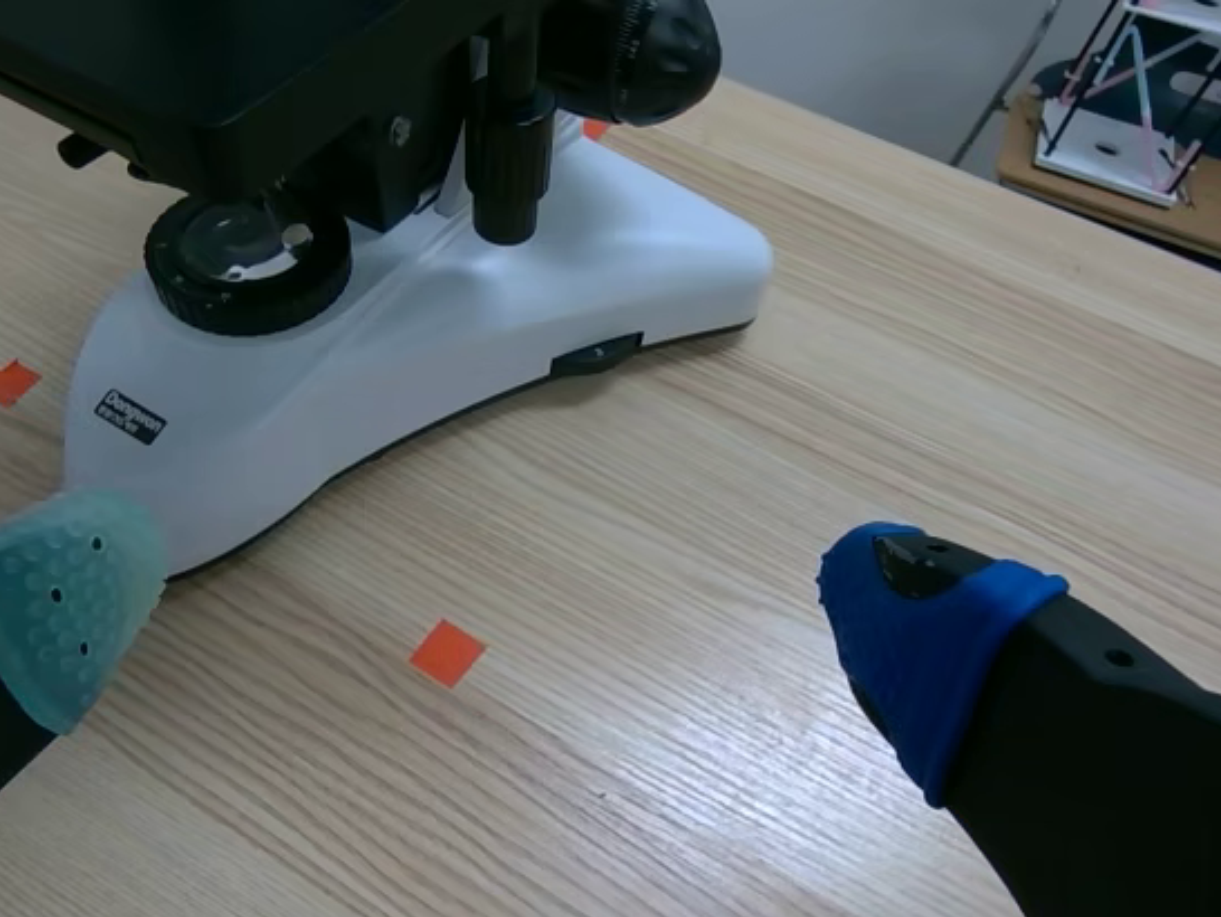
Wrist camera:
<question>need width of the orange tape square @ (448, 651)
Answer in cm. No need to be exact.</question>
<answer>2 centimeters</answer>
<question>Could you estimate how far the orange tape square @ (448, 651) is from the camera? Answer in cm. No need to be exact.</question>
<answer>30 centimeters</answer>
